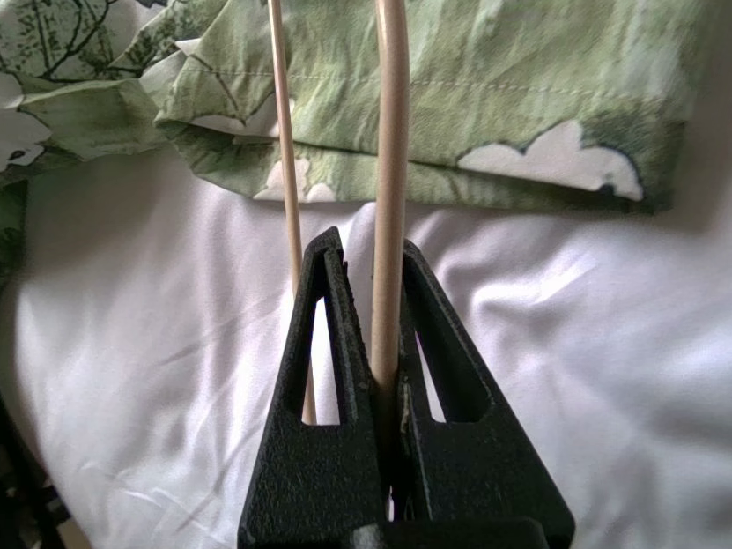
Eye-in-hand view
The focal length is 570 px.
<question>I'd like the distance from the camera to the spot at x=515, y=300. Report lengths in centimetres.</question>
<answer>16.7 cm from the camera.</answer>
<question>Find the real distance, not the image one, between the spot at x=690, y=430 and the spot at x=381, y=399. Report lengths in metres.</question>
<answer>roughly 0.098 m</answer>
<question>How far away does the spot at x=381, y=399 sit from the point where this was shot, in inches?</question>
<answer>Around 3.7 in.</answer>
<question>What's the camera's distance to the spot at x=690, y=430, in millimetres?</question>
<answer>Depth: 148 mm.</answer>
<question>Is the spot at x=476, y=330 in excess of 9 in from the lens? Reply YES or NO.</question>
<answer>NO.</answer>
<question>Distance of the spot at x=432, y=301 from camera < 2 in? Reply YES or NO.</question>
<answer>NO.</answer>
